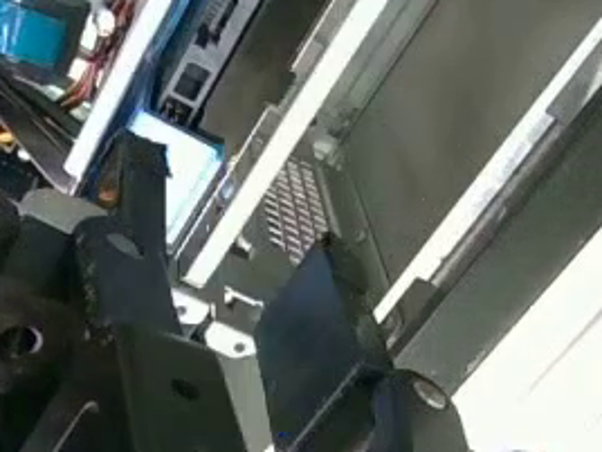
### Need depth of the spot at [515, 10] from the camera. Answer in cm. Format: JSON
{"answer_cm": 26.4}

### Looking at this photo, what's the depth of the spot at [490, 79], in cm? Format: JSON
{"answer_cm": 26.1}

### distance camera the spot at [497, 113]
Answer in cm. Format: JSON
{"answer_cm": 24.7}

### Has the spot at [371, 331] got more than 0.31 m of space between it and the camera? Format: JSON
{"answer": false}

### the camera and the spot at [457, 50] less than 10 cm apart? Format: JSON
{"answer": false}

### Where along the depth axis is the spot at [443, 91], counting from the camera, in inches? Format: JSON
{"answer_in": 11.5}

